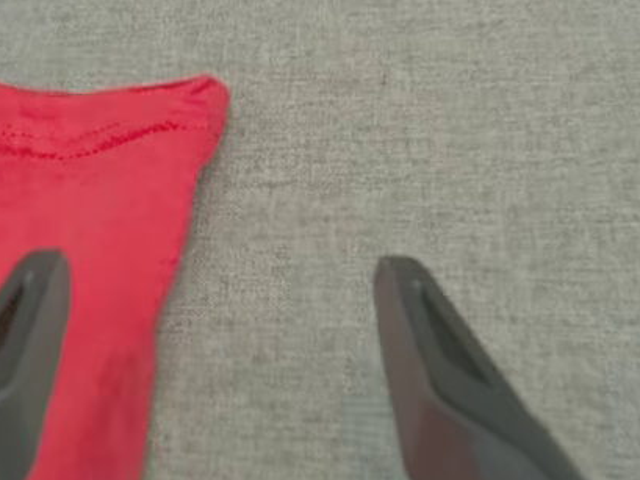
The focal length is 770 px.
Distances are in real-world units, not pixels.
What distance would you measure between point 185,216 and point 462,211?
0.199ft

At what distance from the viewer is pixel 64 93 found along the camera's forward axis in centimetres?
18.8

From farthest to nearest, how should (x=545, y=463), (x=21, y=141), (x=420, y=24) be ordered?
(x=420, y=24), (x=21, y=141), (x=545, y=463)

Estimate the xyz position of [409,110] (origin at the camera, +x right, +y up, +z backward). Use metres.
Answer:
(0.021, 0.031, -0.187)

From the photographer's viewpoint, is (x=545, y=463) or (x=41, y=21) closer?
(x=545, y=463)

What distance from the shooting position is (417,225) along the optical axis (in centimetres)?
17.4

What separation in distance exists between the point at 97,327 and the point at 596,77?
12.9 centimetres

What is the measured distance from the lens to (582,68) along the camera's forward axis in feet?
0.634

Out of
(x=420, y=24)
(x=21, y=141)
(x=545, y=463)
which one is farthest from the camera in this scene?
(x=420, y=24)

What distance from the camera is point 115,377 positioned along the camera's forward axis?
0.154 m

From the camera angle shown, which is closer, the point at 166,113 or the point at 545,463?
the point at 545,463

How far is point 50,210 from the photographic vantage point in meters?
0.173

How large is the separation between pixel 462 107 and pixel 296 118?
1.53 inches

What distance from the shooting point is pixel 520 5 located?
0.203 metres

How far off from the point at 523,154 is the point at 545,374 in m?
0.051

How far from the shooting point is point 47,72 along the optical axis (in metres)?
0.195

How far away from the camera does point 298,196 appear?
17.7cm

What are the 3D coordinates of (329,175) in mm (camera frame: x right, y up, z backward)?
(2, 15, -179)

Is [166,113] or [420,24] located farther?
[420,24]

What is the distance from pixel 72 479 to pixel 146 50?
0.362ft

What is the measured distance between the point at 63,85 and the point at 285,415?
10.3cm

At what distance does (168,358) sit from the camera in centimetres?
15.9

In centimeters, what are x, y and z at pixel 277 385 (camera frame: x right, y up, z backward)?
(-0.9, -2.9, -15.8)
